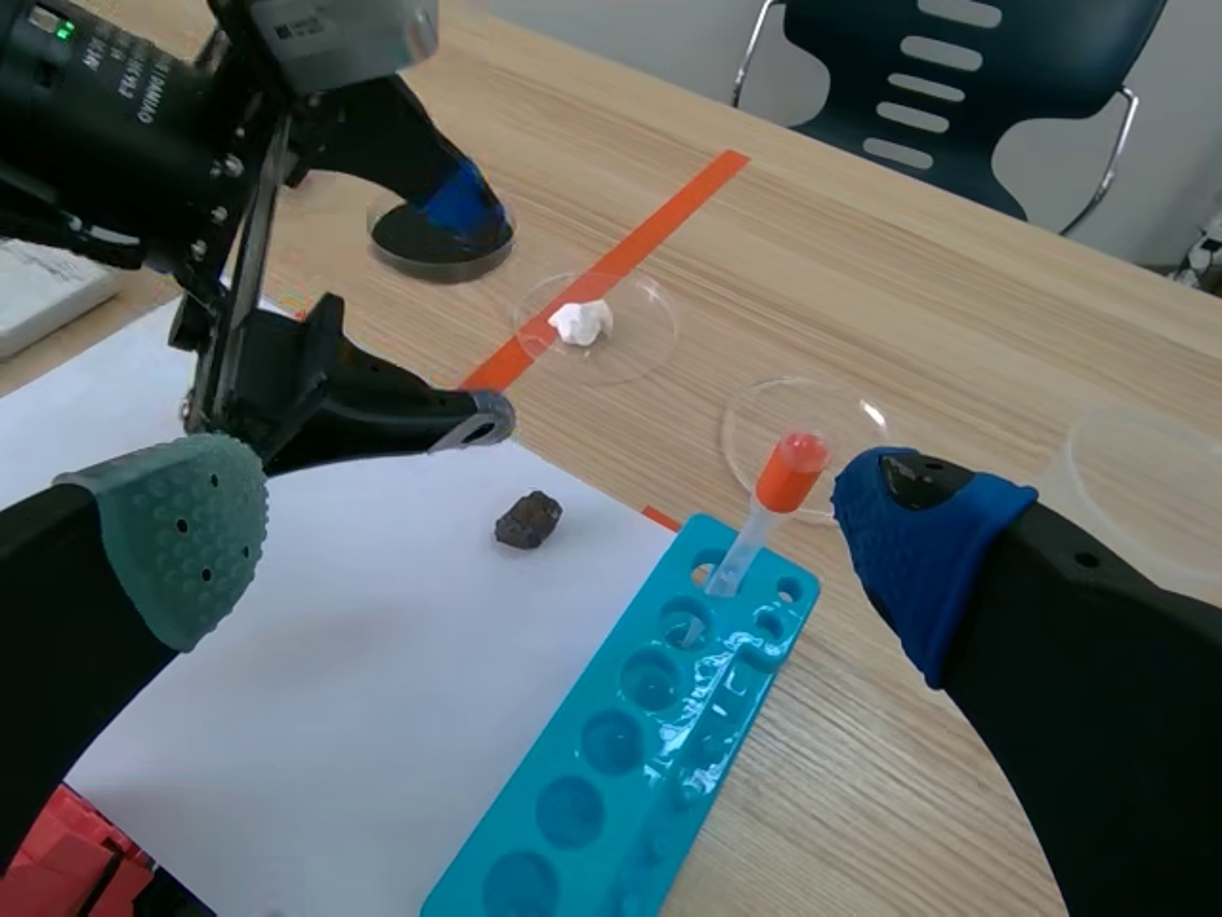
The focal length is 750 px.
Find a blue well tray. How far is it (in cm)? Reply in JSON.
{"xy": [587, 835], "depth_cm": 20.6}
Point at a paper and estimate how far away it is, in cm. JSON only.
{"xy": [308, 768], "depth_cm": 26.6}
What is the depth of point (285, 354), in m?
0.20
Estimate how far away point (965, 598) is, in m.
0.09
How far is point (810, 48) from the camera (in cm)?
109.8
